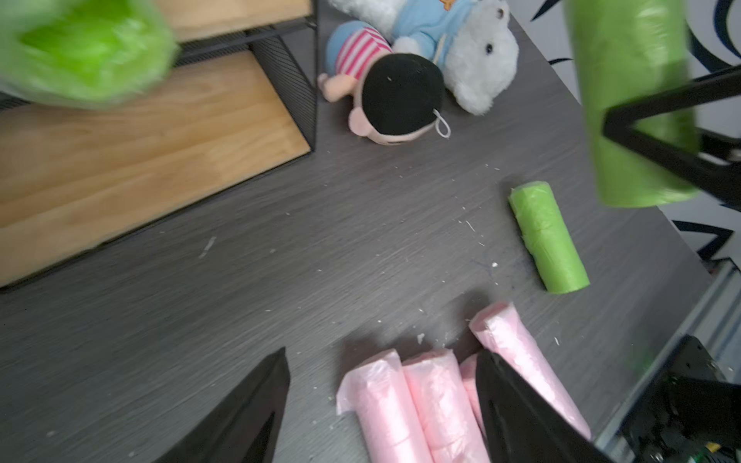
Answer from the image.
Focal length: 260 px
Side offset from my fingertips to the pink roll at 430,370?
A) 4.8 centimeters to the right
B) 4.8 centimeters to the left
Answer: A
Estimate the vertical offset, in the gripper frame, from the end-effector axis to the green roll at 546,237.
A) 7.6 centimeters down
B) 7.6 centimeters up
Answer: A
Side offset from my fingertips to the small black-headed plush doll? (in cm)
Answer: 1.8 centimeters to the right
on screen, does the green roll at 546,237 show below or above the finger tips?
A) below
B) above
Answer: B
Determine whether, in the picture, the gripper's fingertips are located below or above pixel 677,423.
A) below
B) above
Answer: B
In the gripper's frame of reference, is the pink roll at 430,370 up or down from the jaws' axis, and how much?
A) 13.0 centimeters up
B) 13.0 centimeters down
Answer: B
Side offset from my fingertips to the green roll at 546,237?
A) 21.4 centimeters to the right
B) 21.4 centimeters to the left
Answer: A
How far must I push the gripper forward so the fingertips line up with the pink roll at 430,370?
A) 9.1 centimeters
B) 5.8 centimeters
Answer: A
